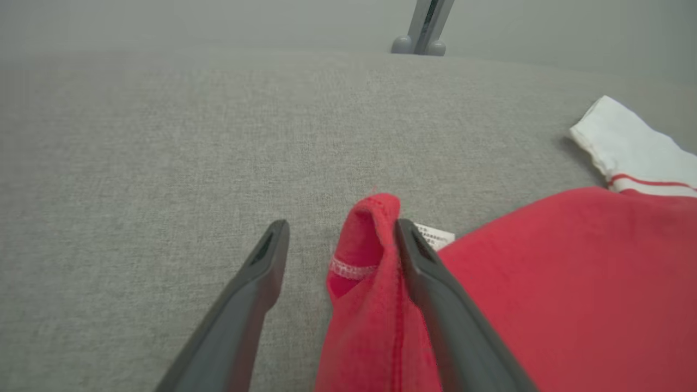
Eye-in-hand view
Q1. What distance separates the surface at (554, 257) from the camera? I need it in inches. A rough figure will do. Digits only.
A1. 5

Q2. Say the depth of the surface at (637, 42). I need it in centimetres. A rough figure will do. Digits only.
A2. 59

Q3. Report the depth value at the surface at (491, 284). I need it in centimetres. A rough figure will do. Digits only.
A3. 12

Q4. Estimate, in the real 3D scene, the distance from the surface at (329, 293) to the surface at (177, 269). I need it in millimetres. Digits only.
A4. 71

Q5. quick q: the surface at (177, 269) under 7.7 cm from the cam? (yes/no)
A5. No

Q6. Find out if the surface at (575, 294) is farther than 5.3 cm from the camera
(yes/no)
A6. Yes

